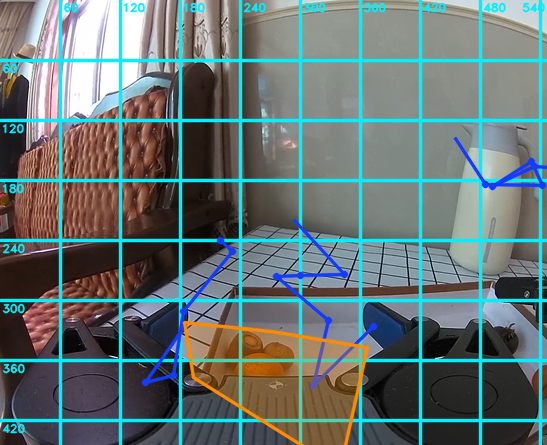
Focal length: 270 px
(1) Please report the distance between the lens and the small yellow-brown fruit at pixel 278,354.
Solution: 20.7cm
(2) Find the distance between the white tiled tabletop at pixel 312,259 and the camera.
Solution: 46.0cm
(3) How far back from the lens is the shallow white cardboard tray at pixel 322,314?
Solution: 27.3cm
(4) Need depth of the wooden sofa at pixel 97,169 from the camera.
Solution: 61.7cm
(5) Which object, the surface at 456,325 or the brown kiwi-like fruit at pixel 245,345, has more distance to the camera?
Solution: the surface at 456,325
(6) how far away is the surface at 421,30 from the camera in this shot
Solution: 41.3cm
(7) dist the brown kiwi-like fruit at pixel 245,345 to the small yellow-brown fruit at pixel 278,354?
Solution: 2.9cm
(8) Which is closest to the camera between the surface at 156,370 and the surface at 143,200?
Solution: the surface at 156,370
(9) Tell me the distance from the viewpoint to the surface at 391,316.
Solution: 10.5cm
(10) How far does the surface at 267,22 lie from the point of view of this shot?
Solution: 55.1cm
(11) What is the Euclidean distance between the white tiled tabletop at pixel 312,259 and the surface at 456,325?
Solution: 26.7cm
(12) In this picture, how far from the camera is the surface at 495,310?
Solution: 23.9cm
